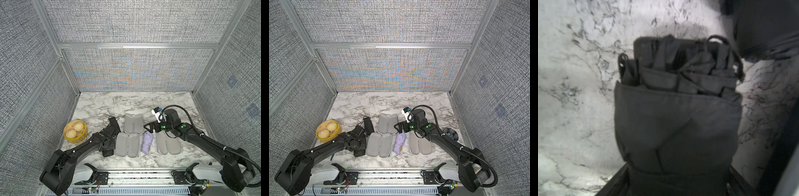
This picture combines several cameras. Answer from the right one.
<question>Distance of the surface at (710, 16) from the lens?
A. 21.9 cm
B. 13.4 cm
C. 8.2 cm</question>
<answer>C</answer>
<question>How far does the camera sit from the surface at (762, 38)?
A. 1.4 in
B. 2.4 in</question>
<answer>B</answer>
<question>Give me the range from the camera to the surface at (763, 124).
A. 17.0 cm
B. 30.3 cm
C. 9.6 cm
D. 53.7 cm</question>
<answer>C</answer>
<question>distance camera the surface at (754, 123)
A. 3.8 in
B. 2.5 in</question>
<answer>A</answer>
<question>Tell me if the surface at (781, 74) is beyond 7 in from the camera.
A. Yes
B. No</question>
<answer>B</answer>
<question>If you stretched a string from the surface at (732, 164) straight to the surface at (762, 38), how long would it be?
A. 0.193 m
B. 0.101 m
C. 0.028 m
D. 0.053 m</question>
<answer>B</answer>
